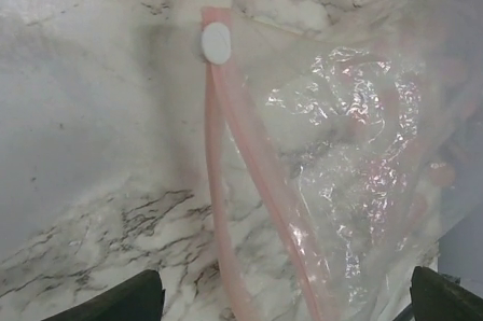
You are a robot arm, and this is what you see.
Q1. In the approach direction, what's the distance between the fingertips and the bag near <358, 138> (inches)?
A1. 6.9 inches

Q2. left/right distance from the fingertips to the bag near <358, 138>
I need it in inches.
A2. 2.0 inches right

